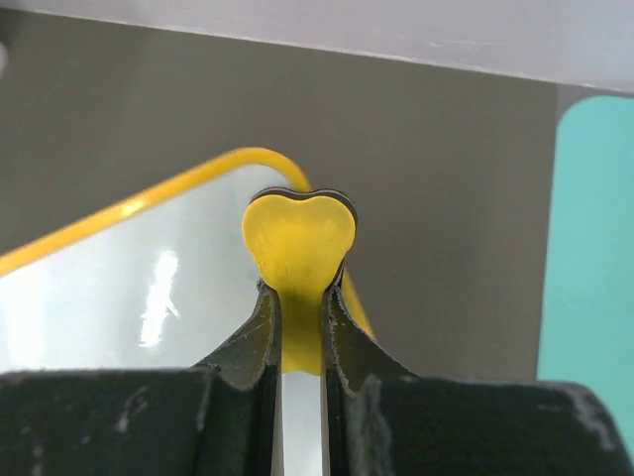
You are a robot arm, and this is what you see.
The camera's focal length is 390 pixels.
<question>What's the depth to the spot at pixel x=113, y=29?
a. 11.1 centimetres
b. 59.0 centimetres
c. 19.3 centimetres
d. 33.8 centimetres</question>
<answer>d.</answer>
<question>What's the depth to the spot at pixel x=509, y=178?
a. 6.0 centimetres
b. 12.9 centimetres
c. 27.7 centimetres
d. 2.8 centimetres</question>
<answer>c.</answer>
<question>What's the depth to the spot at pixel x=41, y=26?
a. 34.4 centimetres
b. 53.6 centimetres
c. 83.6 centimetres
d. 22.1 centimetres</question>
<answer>a.</answer>
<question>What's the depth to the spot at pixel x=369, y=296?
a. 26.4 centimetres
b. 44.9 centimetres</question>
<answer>a.</answer>
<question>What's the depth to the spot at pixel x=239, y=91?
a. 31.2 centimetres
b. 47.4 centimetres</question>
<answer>a.</answer>
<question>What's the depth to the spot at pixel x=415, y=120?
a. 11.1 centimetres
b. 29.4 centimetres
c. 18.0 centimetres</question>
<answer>b.</answer>
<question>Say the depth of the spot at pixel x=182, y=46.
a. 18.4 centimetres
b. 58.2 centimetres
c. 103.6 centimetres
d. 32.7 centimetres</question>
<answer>d.</answer>
